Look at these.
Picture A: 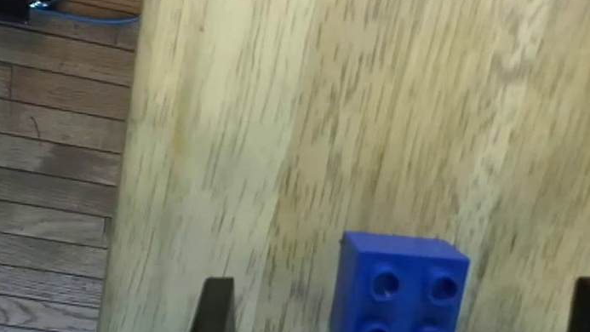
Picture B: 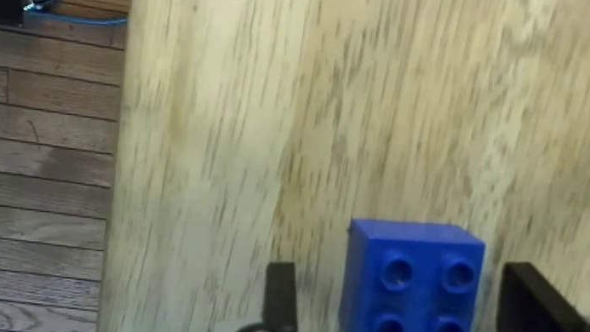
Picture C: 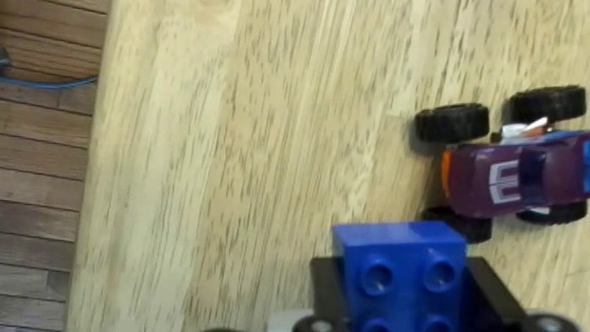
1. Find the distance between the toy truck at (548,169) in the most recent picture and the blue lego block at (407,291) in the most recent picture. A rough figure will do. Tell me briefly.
~0.08 m
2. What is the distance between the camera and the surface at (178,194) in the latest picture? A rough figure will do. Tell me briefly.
I'd estimate 0.24 m.
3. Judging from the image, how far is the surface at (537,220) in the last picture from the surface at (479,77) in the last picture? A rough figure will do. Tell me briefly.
It comes to 0.06 m.
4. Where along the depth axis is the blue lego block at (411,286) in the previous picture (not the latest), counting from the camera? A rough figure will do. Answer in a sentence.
The blue lego block at (411,286) in the previous picture (not the latest) sits about 0.16 m away.
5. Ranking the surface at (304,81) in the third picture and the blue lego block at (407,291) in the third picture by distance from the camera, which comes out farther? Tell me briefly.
The surface at (304,81) in the third picture is deeper.
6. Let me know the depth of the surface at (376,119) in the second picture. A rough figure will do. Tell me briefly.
Depth: 0.17 m.
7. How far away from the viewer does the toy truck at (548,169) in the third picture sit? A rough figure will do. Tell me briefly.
Close to 0.21 m.
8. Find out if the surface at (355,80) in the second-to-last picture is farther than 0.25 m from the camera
no
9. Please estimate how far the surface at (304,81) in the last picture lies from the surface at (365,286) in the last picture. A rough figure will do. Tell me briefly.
I'd say 0.11 m.
